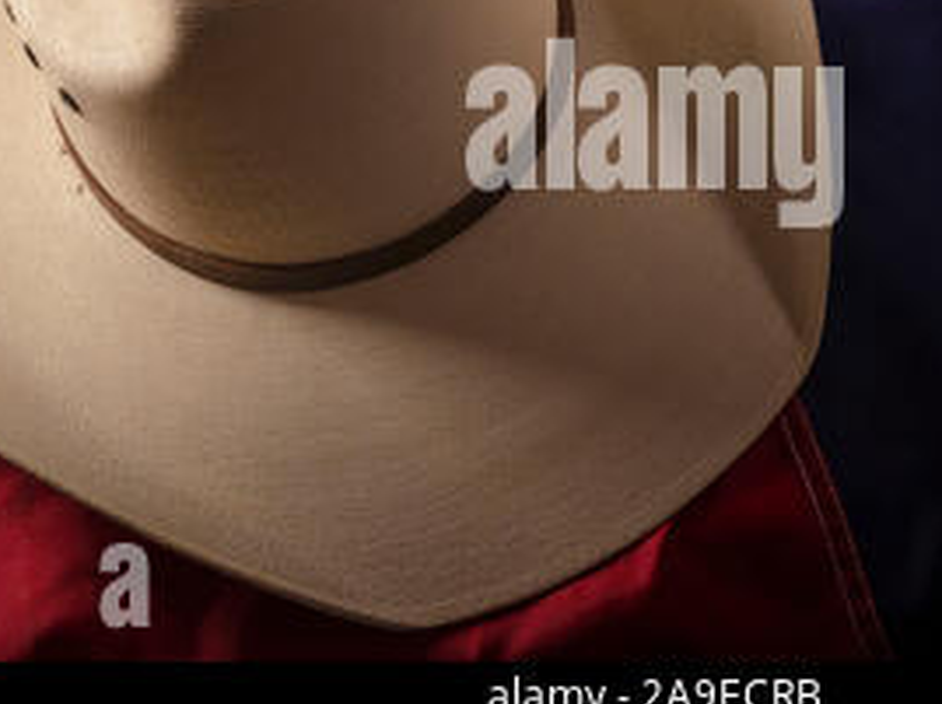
What's the straight distance from the leather hat band at (351, 260) over to pixel (919, 520)? Write numbers in words. -> twenty-seven centimetres
Please tell me the depth of the leather hat band at (351, 260) as seen from the camera. Write numbers in words. -> sixty-five centimetres
For this image, determine the depth of pixel (127, 271). Write numbers in words. -> sixty-eight centimetres
Tell me if pixel (835, 464) is nearer to the camera than 40 centimetres. Yes or no? -> no
Looking at this photo, what's the depth of pixel (919, 520)? Write numbers in words. -> seventy-nine centimetres
Compute the depth of pixel (663, 106) in camera coordinates. Write numbers in words. -> seventy-one centimetres
Estimate how far pixel (663, 106) lies from pixel (835, 464) in the physical scene. Write numbers in words. -> eighteen centimetres
